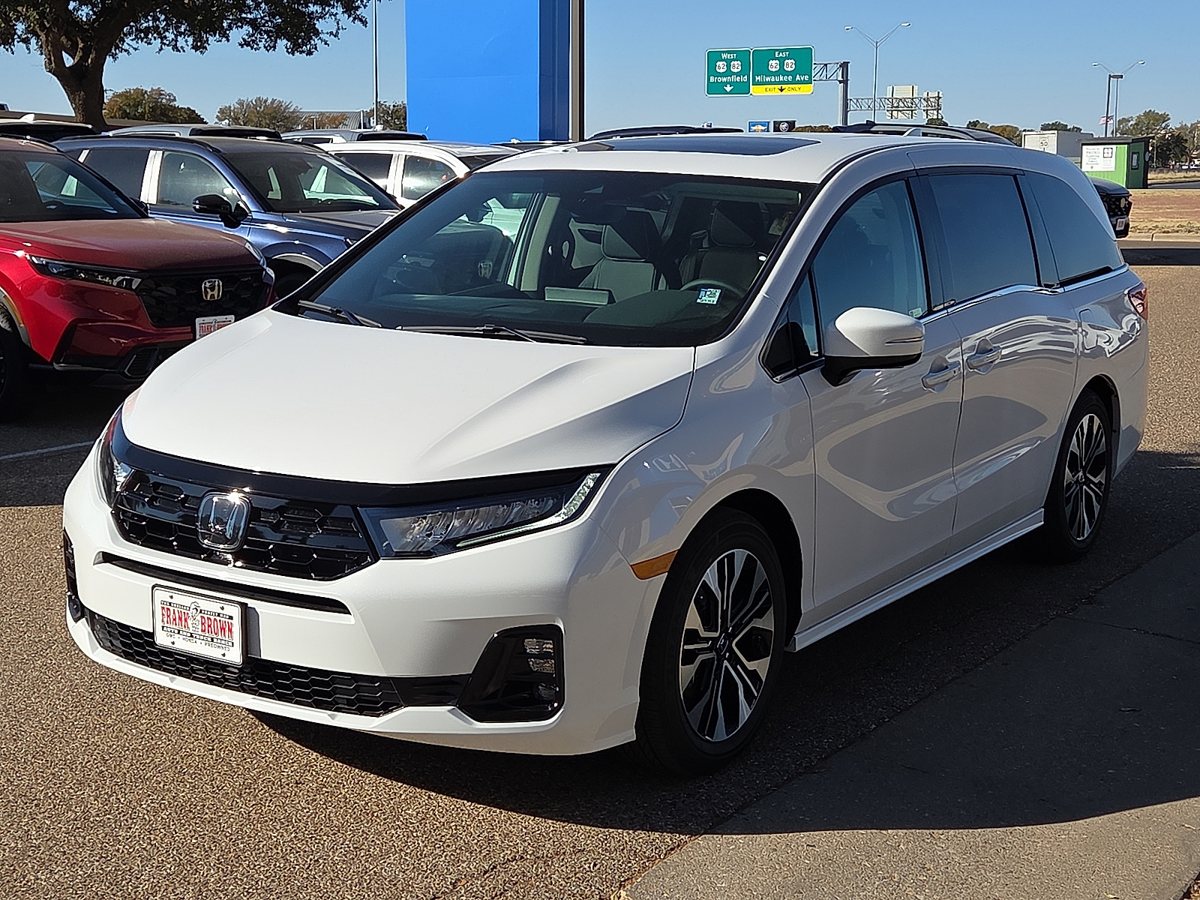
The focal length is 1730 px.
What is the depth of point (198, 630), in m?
4.39
